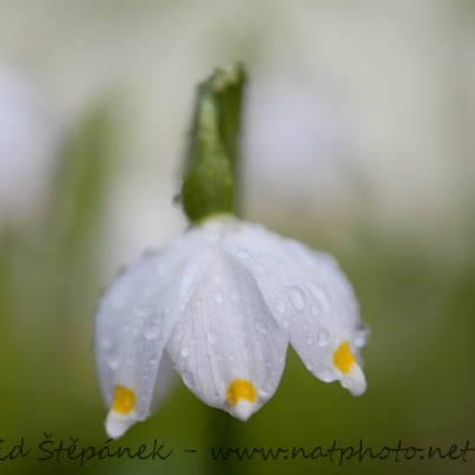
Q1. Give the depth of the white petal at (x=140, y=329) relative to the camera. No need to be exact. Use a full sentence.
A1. The white petal at (x=140, y=329) sits 11 cm from the camera.

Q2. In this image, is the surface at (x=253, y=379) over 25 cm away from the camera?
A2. no

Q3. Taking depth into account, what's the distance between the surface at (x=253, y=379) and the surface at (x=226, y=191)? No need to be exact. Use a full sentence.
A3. The surface at (x=226, y=191) lies at a distance from the surface at (x=253, y=379) of about 2 cm.

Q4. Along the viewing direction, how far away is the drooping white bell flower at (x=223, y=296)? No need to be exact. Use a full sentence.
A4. As far as I can tell, the drooping white bell flower at (x=223, y=296) is 11 cm from the camera.

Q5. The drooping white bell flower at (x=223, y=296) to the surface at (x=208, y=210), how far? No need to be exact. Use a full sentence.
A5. In the real scene, the drooping white bell flower at (x=223, y=296) and the surface at (x=208, y=210) are separated by 1 cm, point to point.

